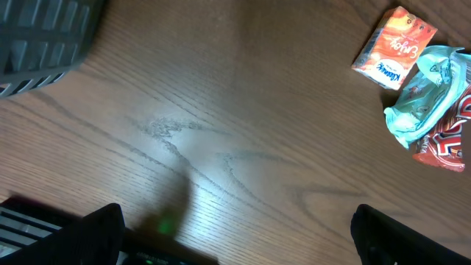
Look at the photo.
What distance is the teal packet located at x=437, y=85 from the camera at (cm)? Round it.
27 centimeters from the camera.
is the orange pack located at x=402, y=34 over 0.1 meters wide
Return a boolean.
false
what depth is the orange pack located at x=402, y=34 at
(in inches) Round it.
10 inches.
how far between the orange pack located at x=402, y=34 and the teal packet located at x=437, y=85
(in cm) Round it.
7 centimeters or so.
